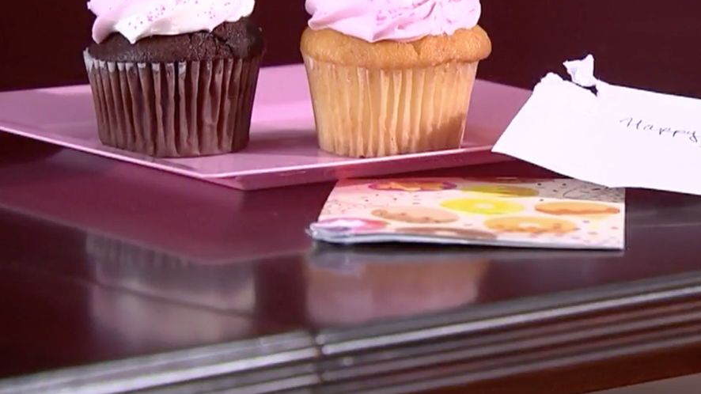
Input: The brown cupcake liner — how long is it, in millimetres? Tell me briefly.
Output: Probably 61 millimeters.
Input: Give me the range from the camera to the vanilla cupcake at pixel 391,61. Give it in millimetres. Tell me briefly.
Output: 963 millimeters.
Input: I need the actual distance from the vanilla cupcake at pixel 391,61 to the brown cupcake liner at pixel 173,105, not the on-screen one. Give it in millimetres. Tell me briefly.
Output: Looks like 86 millimeters.
